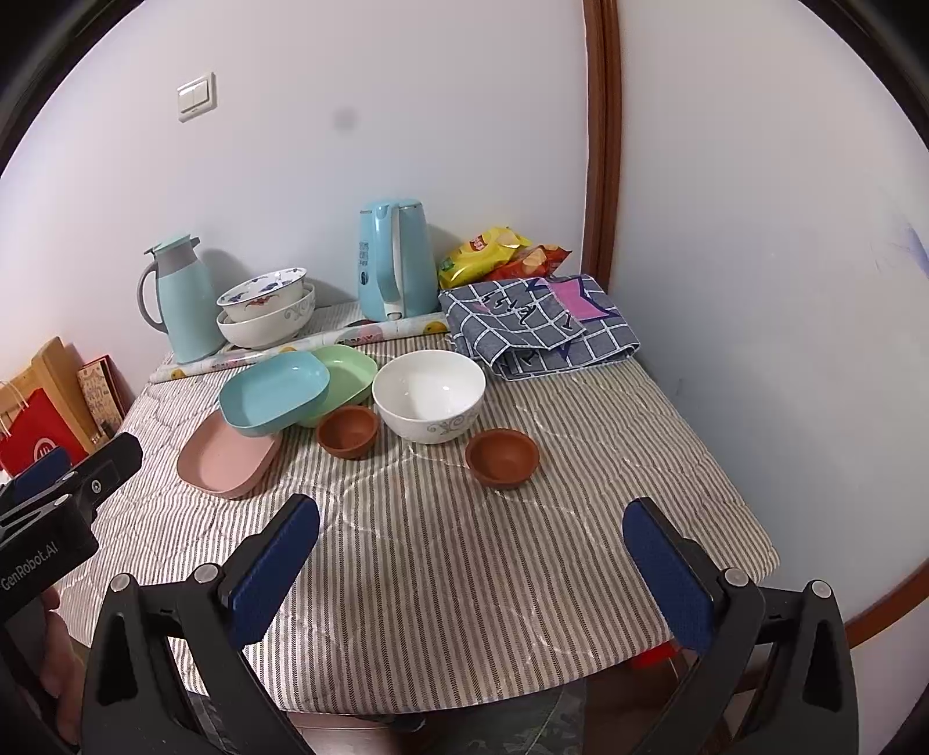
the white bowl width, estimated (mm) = 118
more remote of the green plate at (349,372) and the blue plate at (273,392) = green plate
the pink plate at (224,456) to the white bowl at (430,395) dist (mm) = 279
